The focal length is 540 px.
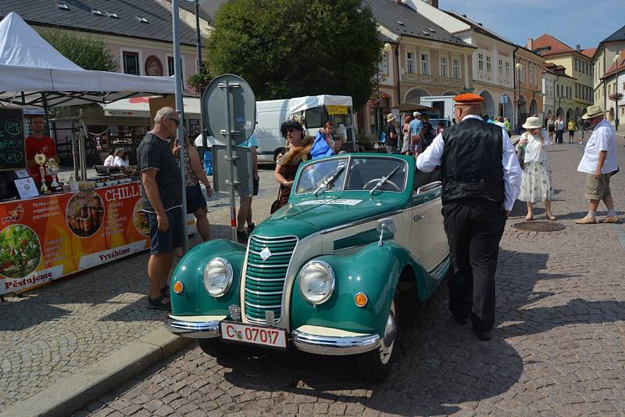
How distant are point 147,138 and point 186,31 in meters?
34.1

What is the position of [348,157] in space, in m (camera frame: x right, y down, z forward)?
(0.35, -0.48, 5.18)

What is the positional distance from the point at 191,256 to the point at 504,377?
2435mm

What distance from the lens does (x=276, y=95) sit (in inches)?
1036

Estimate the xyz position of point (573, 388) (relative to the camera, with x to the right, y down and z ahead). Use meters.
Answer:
(1.69, 1.16, 3.53)

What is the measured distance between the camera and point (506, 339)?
4398 mm

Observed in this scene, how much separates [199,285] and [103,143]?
26.2 meters

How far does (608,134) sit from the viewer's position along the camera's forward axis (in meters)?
8.09

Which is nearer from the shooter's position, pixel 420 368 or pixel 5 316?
pixel 420 368

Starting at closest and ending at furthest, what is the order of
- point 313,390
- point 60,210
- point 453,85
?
point 313,390 → point 60,210 → point 453,85

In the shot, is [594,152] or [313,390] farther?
[594,152]

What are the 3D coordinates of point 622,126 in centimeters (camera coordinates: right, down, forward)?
(3533, -936, 6212)

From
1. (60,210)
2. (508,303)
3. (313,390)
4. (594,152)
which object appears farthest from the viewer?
(594,152)

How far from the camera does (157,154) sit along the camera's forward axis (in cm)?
512

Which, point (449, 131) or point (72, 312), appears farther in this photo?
point (72, 312)

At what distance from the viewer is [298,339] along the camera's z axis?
3457 millimetres

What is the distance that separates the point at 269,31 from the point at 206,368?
2376 cm

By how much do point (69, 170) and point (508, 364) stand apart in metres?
22.8

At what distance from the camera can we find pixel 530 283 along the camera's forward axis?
5852 mm

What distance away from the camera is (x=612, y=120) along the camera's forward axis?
6825cm

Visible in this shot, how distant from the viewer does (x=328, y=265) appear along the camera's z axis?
3596mm

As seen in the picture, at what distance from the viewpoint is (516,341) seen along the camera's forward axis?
4.35 meters

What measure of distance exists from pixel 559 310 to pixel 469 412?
6.90 feet
